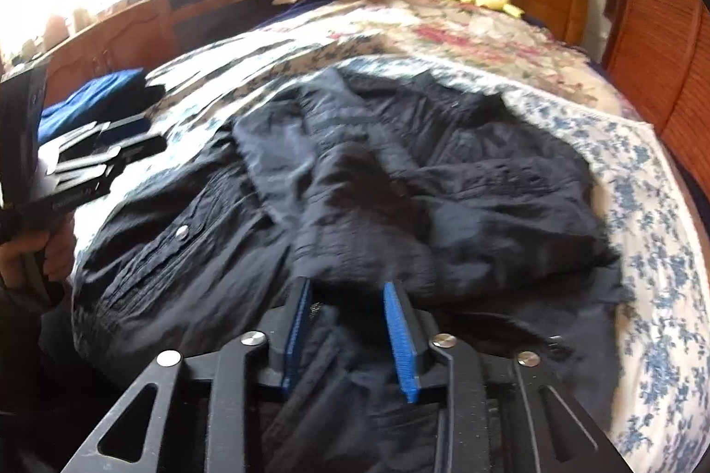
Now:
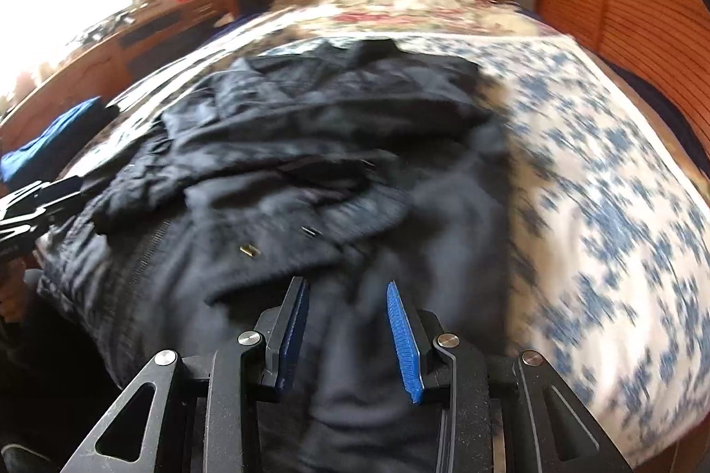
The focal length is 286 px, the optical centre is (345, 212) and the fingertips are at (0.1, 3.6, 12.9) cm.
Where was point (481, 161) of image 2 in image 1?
[602, 312]
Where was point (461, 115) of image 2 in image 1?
[593, 252]
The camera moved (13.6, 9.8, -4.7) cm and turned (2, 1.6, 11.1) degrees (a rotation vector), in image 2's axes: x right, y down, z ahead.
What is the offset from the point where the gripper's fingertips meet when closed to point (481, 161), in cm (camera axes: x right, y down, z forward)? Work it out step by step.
Match in image 1: (602, 312)
Lens distortion: too large to triangulate
Estimated depth ≈ 21.9 cm
Right of the camera ≈ 11.4 cm
Down from the camera ≈ -4.3 cm
From the fingertips = (right, down, depth) − fingertips = (11.4, -4.3, 21.9) − (0.1, 3.6, 12.9) = (11.3, -7.9, 9.0) cm
Is that point where the fingertips would close? no
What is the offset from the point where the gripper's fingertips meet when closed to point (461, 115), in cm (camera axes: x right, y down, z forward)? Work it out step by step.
Match in image 1: (593, 252)
Lens distortion: too large to triangulate
Estimated depth ≈ 26.1 cm
Right of the camera ≈ 11.8 cm
Down from the camera ≈ -9.8 cm
From the fingertips = (right, down, depth) − fingertips = (11.8, -9.8, 26.1) − (0.1, 3.6, 12.9) = (11.7, -13.4, 13.2) cm
Is that point where the fingertips would close? no
